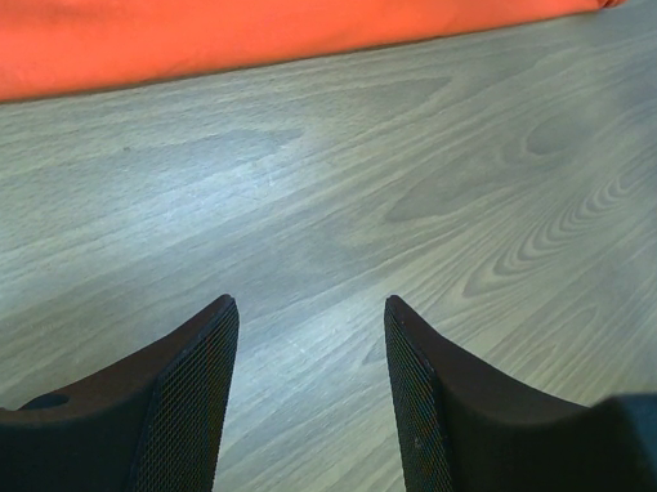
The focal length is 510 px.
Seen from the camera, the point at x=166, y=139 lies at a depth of 23.4 centimetres.
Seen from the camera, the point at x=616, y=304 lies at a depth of 43.1 centimetres.
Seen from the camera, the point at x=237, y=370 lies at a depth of 23.8 centimetres.
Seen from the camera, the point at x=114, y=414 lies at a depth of 6.6 centimetres.
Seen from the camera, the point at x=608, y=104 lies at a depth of 46.9 centimetres.
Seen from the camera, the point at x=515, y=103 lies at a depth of 38.7 centimetres.
